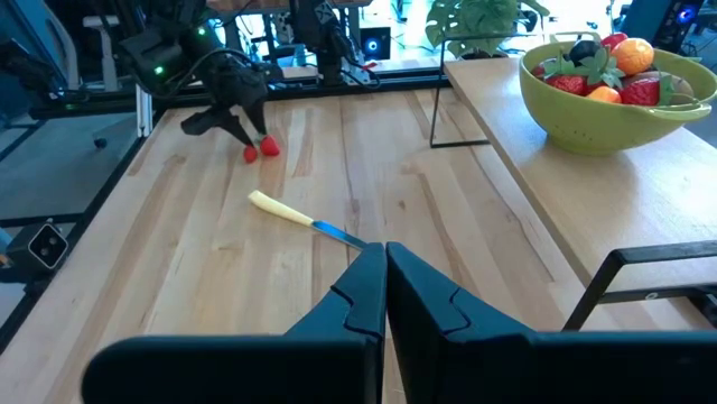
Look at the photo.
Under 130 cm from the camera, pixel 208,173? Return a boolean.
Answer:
True
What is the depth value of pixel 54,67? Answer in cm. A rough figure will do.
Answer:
72 cm
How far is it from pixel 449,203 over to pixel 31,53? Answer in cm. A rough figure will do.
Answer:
83 cm
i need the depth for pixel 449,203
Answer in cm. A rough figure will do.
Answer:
51 cm
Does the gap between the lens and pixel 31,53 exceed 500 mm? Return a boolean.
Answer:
True
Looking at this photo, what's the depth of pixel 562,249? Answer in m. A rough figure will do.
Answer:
0.28 m
